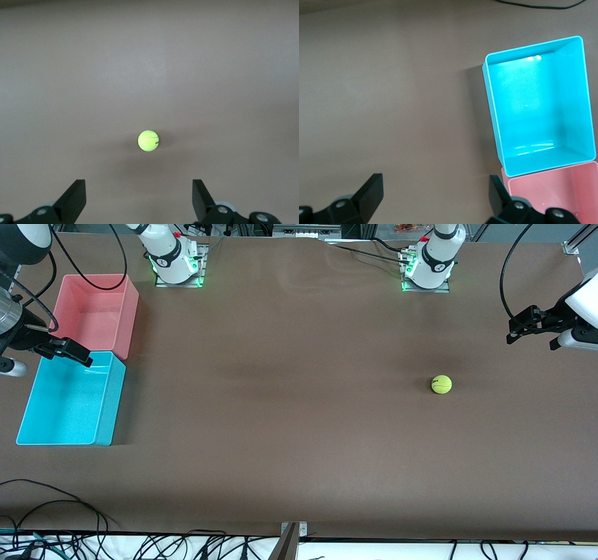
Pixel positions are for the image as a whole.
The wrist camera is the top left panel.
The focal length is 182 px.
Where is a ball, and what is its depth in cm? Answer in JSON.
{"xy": [149, 140], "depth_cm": 55.3}
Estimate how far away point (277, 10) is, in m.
0.572
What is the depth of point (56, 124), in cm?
59.9
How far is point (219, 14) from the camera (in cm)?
57.2
